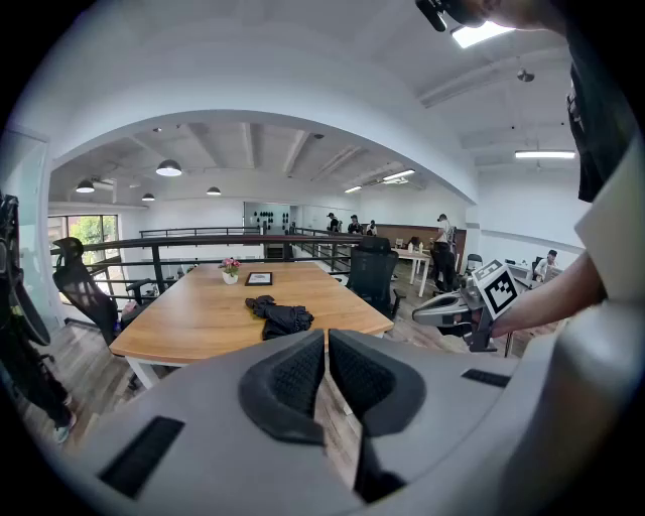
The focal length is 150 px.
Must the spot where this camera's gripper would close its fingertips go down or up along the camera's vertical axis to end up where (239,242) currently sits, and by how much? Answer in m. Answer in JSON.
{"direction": "up", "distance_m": 0.173}

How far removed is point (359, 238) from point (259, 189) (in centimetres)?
539.3

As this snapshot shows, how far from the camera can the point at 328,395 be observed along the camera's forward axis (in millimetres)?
843

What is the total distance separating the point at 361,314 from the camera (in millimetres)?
596

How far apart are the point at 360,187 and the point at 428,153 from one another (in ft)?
13.370

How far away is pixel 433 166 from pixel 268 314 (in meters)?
2.992

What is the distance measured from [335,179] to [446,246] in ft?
18.133

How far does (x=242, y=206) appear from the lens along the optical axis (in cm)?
557.9

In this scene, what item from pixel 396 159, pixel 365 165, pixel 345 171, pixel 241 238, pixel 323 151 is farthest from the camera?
pixel 345 171

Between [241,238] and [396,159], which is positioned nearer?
[241,238]

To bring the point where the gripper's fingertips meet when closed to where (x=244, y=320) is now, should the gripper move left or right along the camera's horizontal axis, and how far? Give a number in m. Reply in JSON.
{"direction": "left", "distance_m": 0.288}

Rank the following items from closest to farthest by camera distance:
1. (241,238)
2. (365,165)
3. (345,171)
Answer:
(241,238)
(365,165)
(345,171)

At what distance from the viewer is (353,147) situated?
3685 millimetres

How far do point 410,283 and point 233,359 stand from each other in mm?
3606

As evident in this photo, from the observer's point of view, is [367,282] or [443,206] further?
[443,206]

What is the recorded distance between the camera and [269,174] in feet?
18.086

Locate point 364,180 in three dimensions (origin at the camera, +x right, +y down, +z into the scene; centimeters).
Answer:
(162.0, -292.3, 545.7)

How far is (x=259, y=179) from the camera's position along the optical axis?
541.9 centimetres

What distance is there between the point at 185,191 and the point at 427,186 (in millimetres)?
8782

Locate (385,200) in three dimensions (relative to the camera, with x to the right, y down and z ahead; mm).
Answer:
(2447, -2182, 5487)

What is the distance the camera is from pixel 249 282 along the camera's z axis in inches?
31.66

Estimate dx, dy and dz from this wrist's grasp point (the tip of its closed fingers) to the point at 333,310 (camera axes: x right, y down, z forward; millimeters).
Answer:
(36, 178, 507)

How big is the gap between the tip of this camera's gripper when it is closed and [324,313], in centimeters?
51.3

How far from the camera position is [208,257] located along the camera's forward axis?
5.033 meters

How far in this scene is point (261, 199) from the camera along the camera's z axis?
5599 millimetres

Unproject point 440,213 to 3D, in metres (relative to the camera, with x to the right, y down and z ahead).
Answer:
(3.692, -1.339, 3.962)

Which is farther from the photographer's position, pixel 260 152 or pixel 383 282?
pixel 260 152
